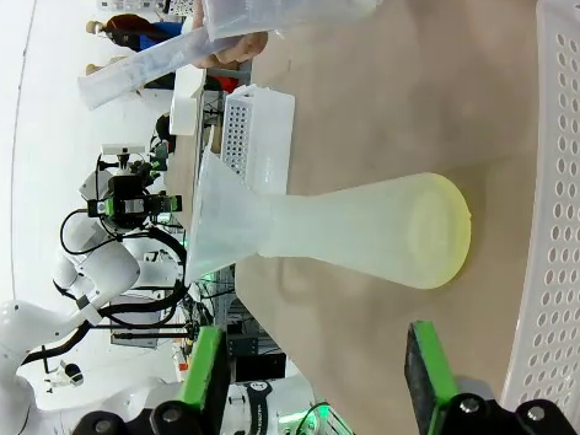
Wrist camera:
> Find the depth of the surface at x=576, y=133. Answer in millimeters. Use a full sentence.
The z-distance from the camera to the surface at x=576, y=133 is 211 mm.
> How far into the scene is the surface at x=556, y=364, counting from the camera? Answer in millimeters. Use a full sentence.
The depth of the surface at x=556, y=364 is 226 mm.
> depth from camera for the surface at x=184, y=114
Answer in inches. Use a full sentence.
The surface at x=184, y=114 lies at roughly 66.2 in from the camera.
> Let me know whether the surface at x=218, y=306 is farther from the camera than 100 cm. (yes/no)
Yes.
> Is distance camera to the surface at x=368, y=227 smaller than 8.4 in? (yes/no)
No.
